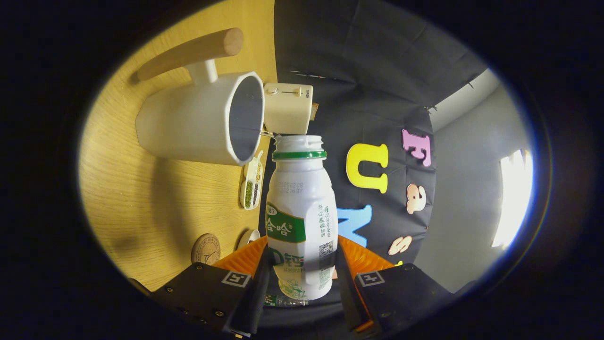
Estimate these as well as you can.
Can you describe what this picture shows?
A gripper is at a white bottle with a green band, with a white wooden-handled vessel on a wood-grain surface to the left and colourful letters on dark fabric to the right.

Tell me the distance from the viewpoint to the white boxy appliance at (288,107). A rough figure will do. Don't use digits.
Forty-one centimetres

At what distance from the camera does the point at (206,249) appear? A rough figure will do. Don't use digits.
Twenty-one centimetres

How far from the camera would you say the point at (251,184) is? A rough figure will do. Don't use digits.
Forty-five centimetres

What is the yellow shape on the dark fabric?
It is a yellow letter U.

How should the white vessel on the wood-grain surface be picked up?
Grasp it by its wooden handle and keep it upright in case there is anything inside.

